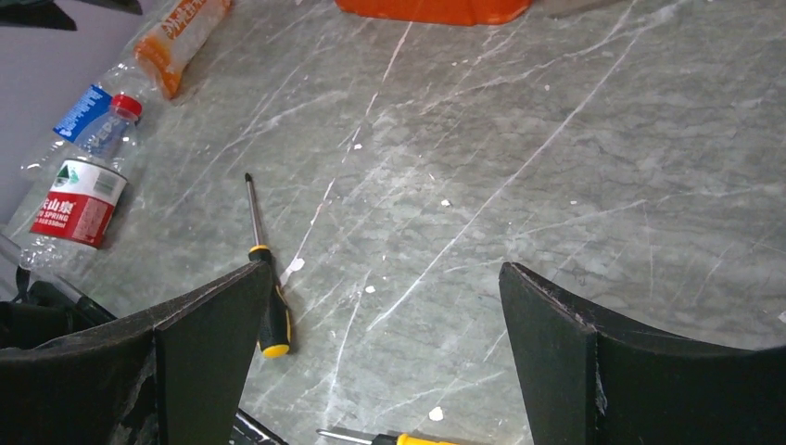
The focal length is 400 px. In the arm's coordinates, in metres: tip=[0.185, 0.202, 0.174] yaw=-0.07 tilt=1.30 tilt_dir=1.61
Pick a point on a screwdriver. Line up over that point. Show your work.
Screwdriver: pixel (276, 326)
Spot straight below the gripper: (480, 332)
Offset right in the image ≈ -0.157 m
Offset up in the image ≈ 0.010 m
Image right, in the arm's axes = (cos(yaw), sin(yaw)) = (cos(-0.07), sin(-0.07)) = (0.998, -0.070)
Image up, in the arm's axes = (-sin(yaw), cos(yaw)) = (0.070, 0.998)
Move = offset right * image right + offset up * image up = -0.157 * (0.998, -0.070) + 0.010 * (0.070, 0.998) = (-0.156, 0.021) m
New position = tip + move = (0.185, 0.202) + (-0.156, 0.021) = (0.029, 0.223) m
Length of the move = sqrt((-0.156)^2 + 0.021^2) = 0.157 m
Lined up before the move (within 0.02 m)? 0.157 >= 0.02, so no
